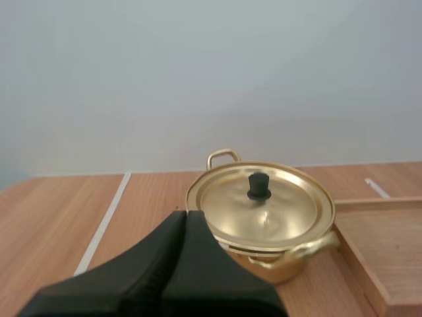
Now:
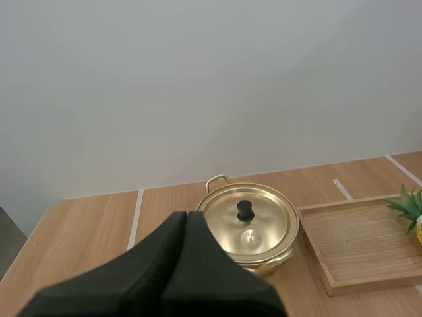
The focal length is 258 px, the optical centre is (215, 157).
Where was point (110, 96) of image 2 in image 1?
[103, 45]
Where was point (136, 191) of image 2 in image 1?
[122, 175]
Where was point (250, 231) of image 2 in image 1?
[266, 213]
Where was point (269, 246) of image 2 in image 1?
[292, 232]
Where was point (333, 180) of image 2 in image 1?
[366, 180]
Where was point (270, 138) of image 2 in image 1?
[290, 121]
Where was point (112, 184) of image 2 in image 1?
[94, 162]
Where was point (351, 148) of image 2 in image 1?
[386, 146]
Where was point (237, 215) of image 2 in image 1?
[247, 193]
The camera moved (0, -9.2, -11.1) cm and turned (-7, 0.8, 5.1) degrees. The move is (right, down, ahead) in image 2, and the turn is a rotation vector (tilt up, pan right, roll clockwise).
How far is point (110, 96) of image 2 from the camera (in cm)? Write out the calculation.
Match in image 1: (103, 45)
Lens distortion: small
Without the rotation = (103, 45) rotated by (7, -0.8, -5.1) degrees = (80, 16)
Disparity in y = 16 − 96 = -80 px
Pixels from centre = 16 − 157 = -141 px
Depth = (focal length × move down − pixels from centre × move ahead) ÷ disparity = (258 × (-9.2) − (-141) × (-11.1)) ÷ (-80) = (-2373.6 − 1565.1) ÷ (-80) = -3938.7 ÷ (-80) = 49.2 cm
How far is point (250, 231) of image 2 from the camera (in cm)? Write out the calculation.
Match in image 1: (266, 213)
Lens distortion: small
Without the rotation = (266, 213) rotated by (7, -0.8, -5.1) degrees = (265, 176)
Disparity in y = 176 − 231 = -55 px
Pixels from centre = 176 − 157 = 19 px
Depth = (focal length × move down − pixels from centre × move ahead) ÷ disparity = (258 × (-9.2) − 19 × (-11.1)) ÷ (-55) = (-2373.6 − (-210.9)) ÷ (-55) = -2162.7 ÷ (-55) = 39.3 cm
